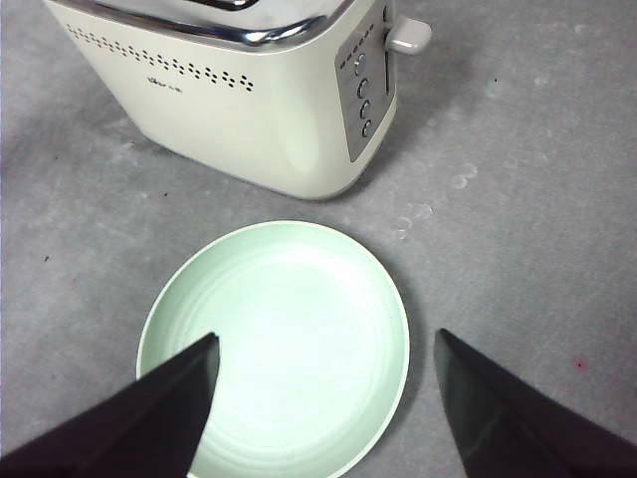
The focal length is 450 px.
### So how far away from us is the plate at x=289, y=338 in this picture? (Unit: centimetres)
34.9 centimetres

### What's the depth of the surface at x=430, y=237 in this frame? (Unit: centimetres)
37.7 centimetres

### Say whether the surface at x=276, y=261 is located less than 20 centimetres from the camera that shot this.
no

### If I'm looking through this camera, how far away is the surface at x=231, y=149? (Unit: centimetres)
36.9 centimetres

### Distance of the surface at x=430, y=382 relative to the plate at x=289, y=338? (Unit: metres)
0.110 metres

